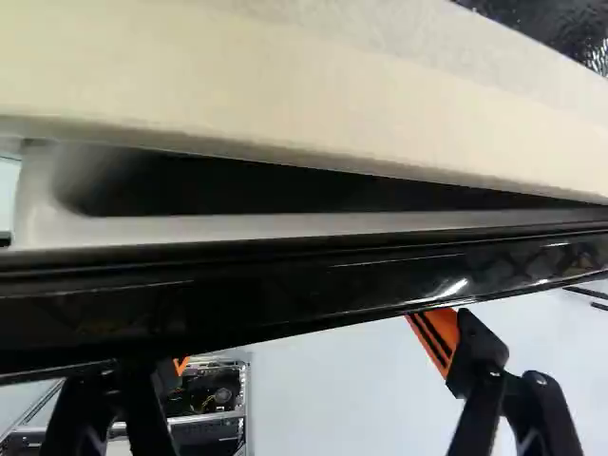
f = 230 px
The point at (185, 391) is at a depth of 74 centimeters.
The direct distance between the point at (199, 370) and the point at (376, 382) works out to 77 centimeters.
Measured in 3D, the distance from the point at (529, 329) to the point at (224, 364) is 166 centimeters.
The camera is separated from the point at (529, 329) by 130 centimeters.
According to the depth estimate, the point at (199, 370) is 78 centimeters from the camera.
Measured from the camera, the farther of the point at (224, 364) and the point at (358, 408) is the point at (358, 408).
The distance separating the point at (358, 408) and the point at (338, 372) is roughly 22 centimeters.
